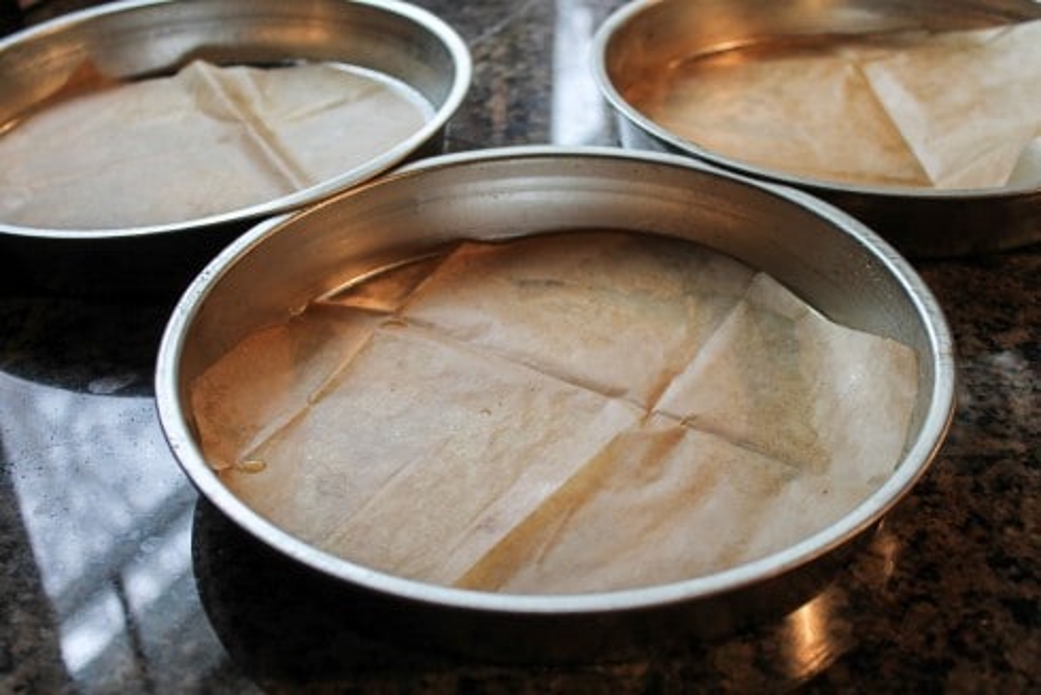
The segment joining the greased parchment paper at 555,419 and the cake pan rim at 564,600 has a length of 11.5 cm.
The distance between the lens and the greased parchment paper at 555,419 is 51.8 cm.
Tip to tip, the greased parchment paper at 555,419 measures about 22.0 cm.
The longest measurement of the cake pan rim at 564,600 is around 20.2 cm.
